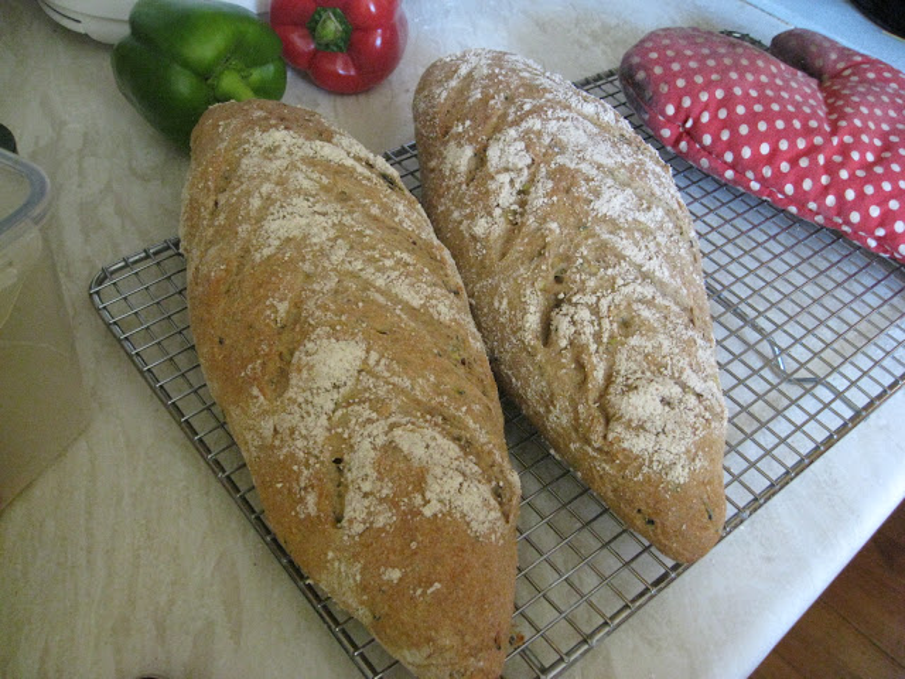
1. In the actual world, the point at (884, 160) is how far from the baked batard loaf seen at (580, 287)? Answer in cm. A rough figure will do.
23 cm or so.
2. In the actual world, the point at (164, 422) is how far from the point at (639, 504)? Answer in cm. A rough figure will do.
22 cm or so.
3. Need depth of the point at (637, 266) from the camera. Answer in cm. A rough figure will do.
48 cm.
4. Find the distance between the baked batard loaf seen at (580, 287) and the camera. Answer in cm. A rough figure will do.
Around 47 cm.
